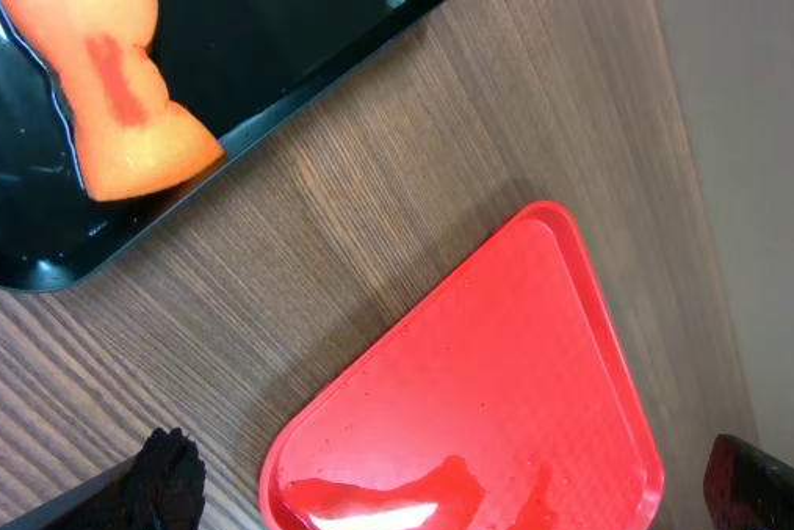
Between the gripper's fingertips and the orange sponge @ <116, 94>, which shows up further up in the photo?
the orange sponge @ <116, 94>
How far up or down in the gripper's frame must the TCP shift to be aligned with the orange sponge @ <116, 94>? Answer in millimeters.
52 mm up
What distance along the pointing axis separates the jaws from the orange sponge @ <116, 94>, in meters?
~0.14 m
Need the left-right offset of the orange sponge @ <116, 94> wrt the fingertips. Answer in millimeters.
129 mm to the left
